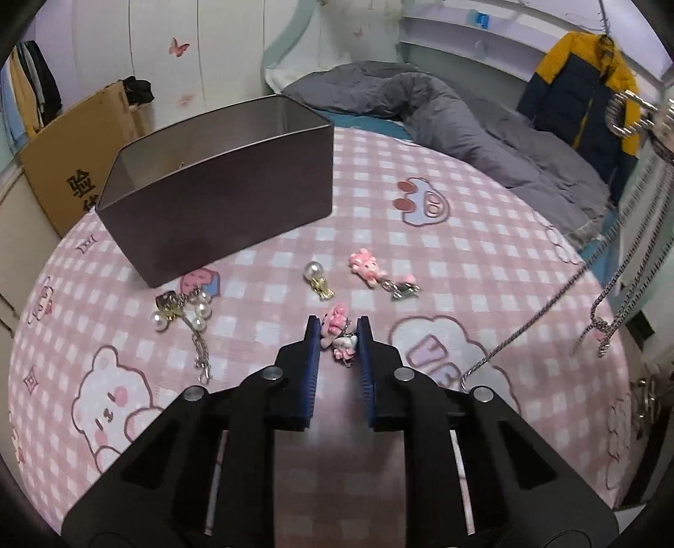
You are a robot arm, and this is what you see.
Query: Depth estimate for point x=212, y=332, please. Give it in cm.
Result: 12.3 cm
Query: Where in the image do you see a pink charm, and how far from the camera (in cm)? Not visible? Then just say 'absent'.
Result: x=337, y=322, 12.6 cm
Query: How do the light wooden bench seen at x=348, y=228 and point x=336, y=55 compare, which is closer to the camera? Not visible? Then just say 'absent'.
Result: absent
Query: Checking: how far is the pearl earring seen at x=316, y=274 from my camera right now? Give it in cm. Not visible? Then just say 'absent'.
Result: 14.7 cm
